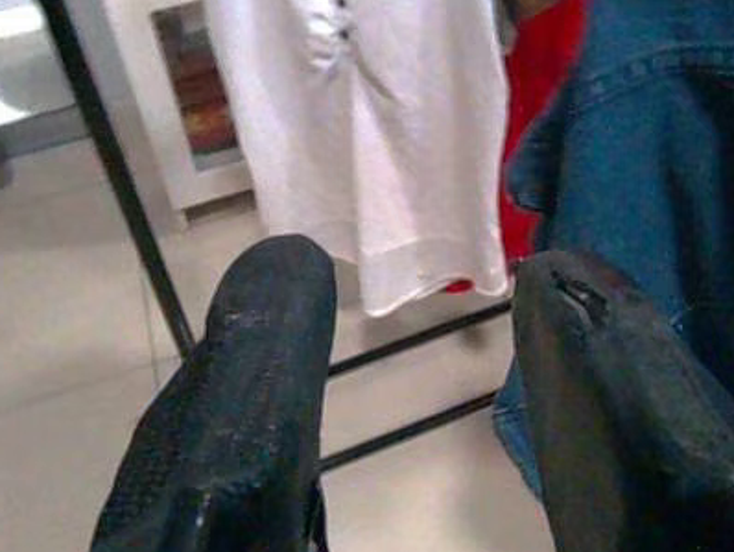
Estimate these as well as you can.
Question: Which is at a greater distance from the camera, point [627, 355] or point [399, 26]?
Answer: point [399, 26]

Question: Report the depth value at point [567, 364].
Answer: about 7.9 centimeters

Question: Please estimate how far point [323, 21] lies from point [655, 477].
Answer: about 63.5 centimeters

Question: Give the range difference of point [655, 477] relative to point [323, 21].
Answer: about -58.4 centimeters

